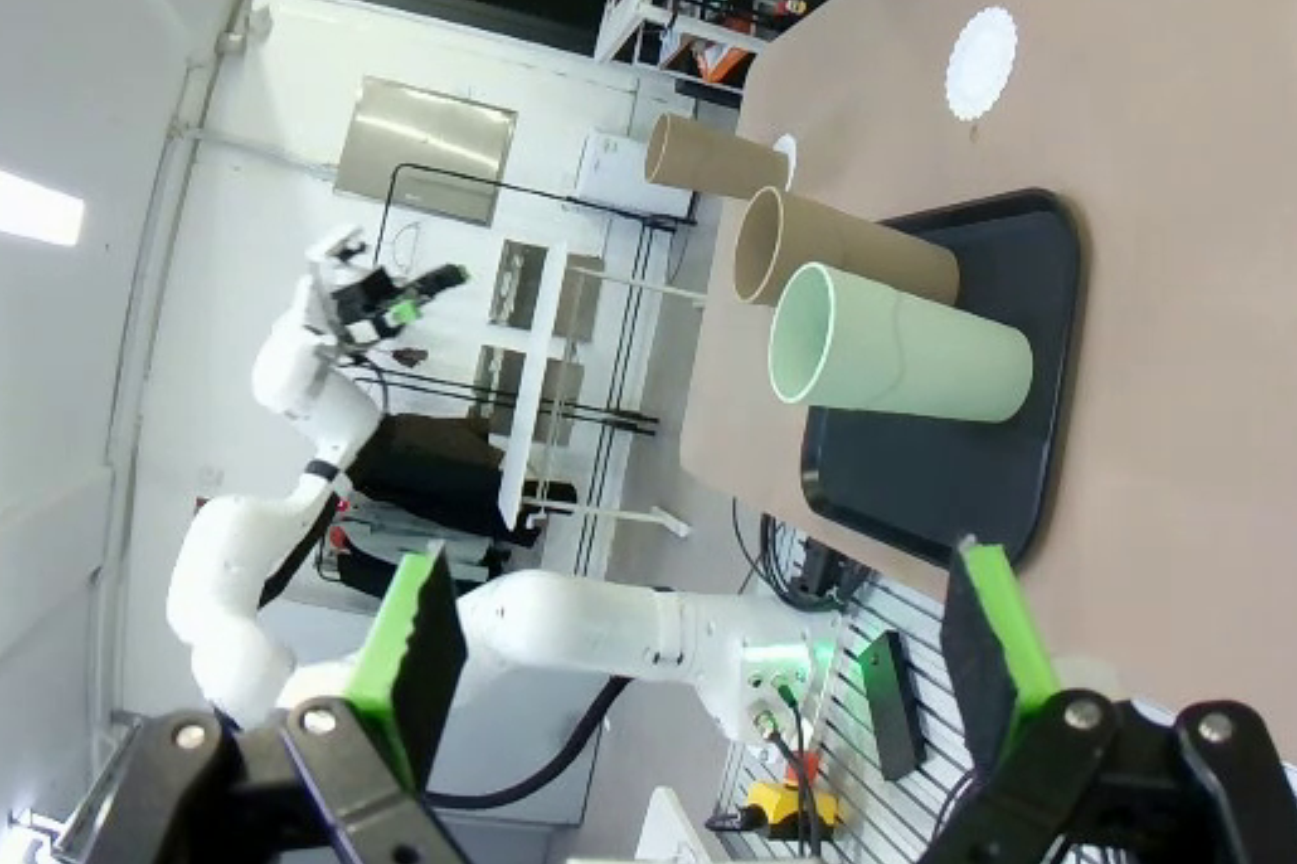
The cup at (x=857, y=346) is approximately 71 millimetres in width.
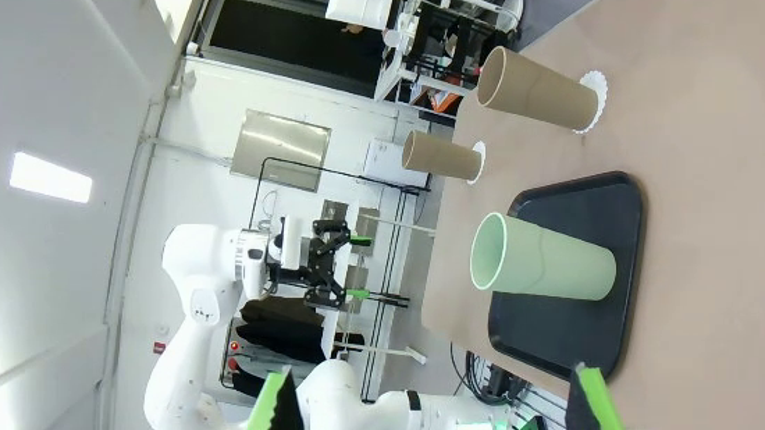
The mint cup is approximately 70 millimetres in width.
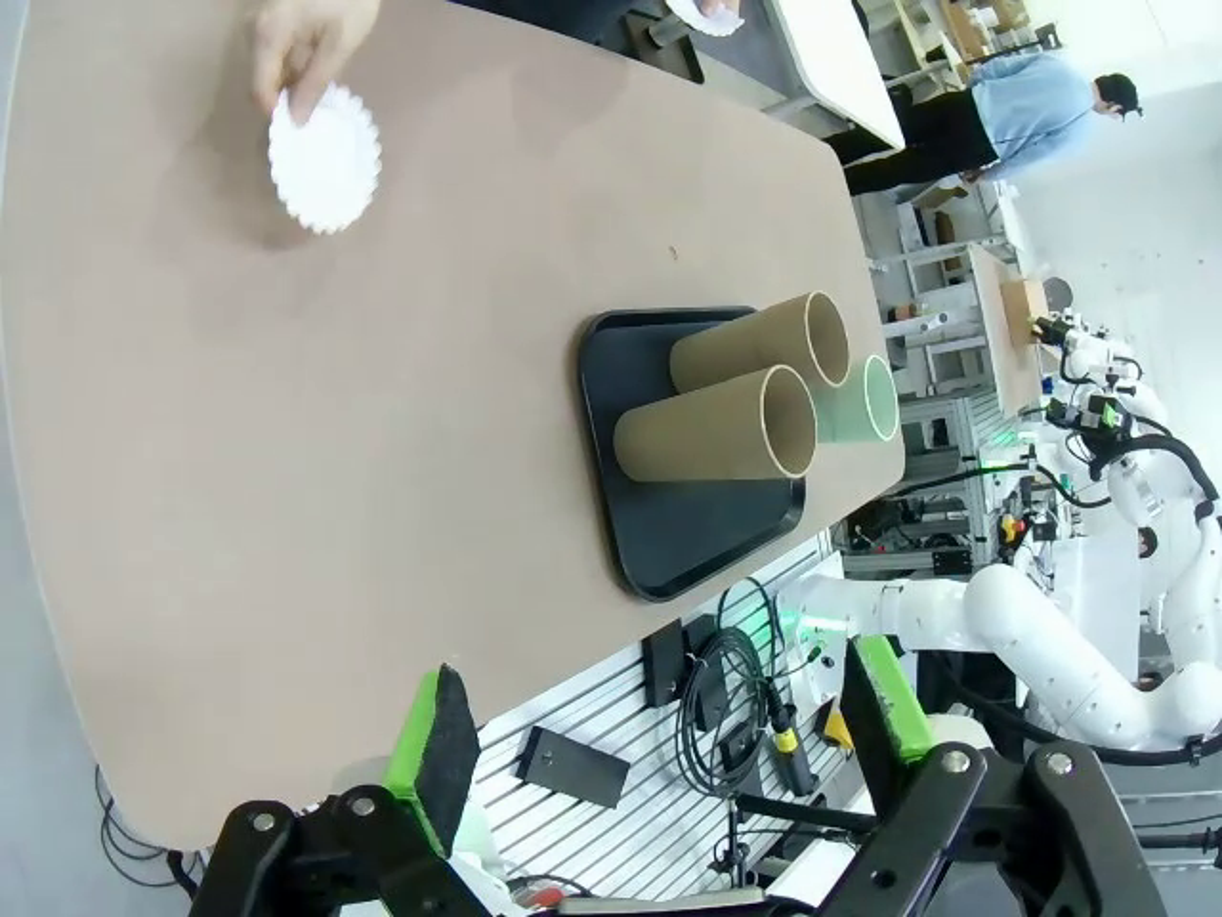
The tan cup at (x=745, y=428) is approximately 74 millimetres in width.
